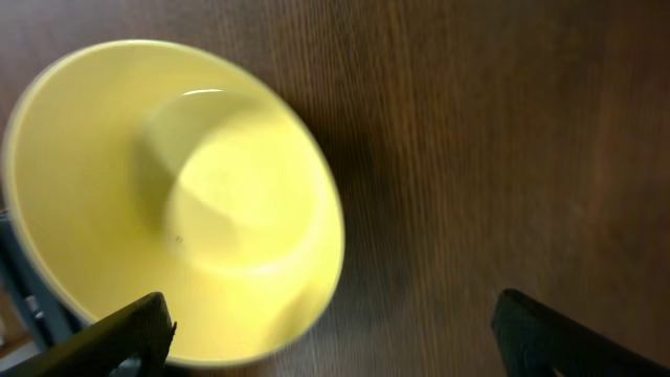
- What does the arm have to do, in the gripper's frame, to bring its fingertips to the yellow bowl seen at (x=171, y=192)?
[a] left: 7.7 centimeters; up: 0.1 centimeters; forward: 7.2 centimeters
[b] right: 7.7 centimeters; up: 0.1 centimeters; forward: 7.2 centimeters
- a
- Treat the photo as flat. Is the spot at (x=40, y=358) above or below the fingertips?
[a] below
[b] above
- a
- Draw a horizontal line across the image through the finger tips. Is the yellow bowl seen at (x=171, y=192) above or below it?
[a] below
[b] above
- b
